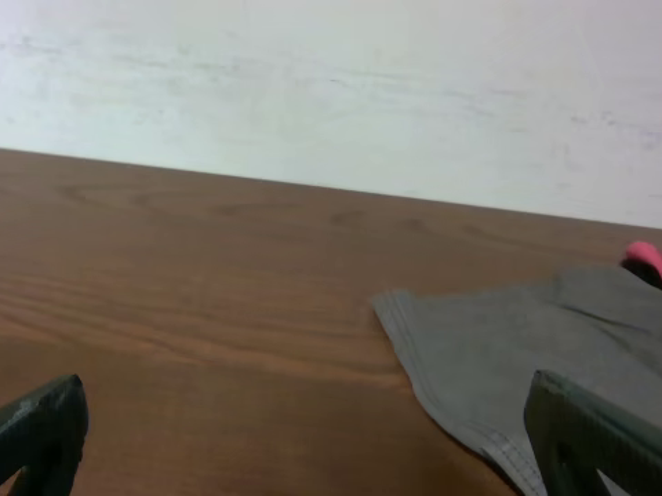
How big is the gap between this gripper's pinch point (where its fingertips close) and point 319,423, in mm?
211

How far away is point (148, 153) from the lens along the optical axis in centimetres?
59.8

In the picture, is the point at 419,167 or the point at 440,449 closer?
the point at 440,449

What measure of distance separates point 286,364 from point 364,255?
0.593 ft

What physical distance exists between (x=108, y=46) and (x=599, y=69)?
0.585 m

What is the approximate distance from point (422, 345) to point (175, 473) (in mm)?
207

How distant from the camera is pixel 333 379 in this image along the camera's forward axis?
0.325 m

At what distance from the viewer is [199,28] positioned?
518 millimetres

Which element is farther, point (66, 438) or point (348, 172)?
point (348, 172)

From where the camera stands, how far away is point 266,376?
1.043 feet

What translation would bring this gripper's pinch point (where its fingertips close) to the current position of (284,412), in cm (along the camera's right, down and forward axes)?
(-2.4, 7.4, 19.9)

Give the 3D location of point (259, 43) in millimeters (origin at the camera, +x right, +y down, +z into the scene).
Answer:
(-85, -243, 523)

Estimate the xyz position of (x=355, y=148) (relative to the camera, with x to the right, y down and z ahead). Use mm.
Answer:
(30, -130, 584)

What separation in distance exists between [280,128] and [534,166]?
0.330 meters

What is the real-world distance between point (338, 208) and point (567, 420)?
492 millimetres

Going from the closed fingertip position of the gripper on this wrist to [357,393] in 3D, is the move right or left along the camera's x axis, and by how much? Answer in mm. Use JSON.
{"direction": "right", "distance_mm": 25}

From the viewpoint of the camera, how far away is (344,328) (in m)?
0.374

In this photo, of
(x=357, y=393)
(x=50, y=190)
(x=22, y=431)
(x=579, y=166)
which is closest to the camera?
(x=22, y=431)

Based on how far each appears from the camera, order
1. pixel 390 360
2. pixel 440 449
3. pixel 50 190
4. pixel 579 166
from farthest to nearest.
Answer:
pixel 579 166
pixel 50 190
pixel 390 360
pixel 440 449

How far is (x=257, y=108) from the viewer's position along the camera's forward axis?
0.561 meters

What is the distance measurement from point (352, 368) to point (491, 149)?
37.6cm

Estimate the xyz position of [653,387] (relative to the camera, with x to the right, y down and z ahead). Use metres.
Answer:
(0.237, 0.103, 0.344)

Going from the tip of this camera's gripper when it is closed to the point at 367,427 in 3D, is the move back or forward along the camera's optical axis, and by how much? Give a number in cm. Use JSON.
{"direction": "forward", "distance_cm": 19.9}

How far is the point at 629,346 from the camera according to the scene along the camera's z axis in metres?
0.381

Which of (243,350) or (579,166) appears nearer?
(243,350)

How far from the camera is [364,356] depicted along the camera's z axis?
350mm

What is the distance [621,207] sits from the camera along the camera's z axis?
61.4 centimetres
